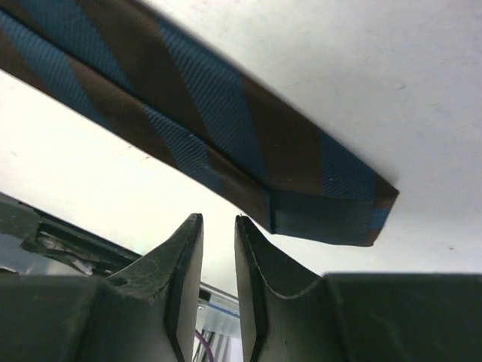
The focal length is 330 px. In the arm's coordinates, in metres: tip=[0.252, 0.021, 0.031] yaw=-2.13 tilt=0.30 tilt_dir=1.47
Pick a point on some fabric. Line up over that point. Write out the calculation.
Fabric: at (94, 50)
Where the gripper would land: (226, 191)
Offset right in the picture ≈ -0.046 m
Offset up in the picture ≈ 0.069 m
Picture right, in the arm's axes = (cos(yaw), sin(yaw)) = (cos(-2.13), sin(-2.13)) = (-0.531, -0.848)
Picture up, in the arm's axes = (-sin(yaw), cos(yaw)) = (0.848, -0.531)
Move = offset right * picture right + offset up * picture up = -0.046 * (-0.531, -0.848) + 0.069 * (0.848, -0.531) = (0.083, 0.002) m
New position = tip + move = (0.252, 0.021) + (0.083, 0.002) = (0.335, 0.023) m
Length of the move = sqrt(0.083^2 + 0.002^2) = 0.083 m
Already lined up (within 0.02 m)? 0.083 >= 0.02, so no
